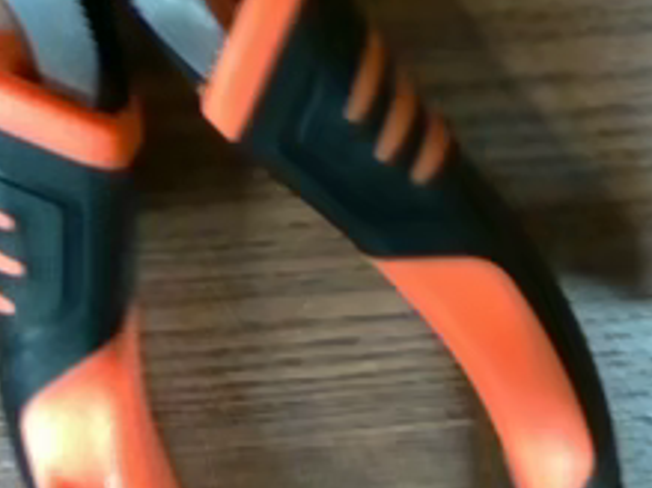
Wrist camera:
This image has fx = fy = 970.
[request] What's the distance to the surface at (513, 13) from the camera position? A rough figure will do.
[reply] ~4 inches.
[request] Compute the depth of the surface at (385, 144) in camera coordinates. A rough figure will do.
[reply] ~3 inches.
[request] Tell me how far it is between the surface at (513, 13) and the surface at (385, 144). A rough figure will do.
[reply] ~1 inch.
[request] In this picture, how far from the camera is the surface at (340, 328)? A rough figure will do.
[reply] ~4 inches.
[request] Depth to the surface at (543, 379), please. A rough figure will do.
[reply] ~4 inches.
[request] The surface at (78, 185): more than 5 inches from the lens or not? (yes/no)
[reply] No.
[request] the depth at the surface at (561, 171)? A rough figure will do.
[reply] ~4 inches.
